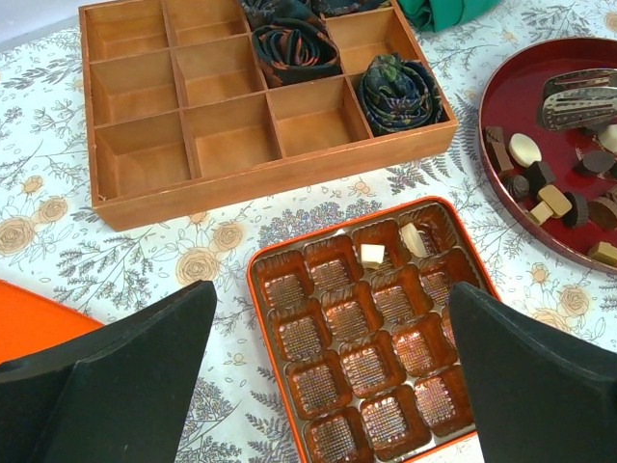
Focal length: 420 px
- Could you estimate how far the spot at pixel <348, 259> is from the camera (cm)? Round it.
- Around 37 cm
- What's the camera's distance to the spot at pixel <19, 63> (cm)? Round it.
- Around 50 cm
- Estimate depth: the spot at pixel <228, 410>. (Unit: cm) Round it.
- Around 34 cm
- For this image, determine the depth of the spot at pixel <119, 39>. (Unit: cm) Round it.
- Around 51 cm
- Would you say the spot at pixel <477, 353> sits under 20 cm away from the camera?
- Yep
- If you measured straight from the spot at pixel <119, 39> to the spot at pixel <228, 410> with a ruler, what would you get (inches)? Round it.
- Around 17 in
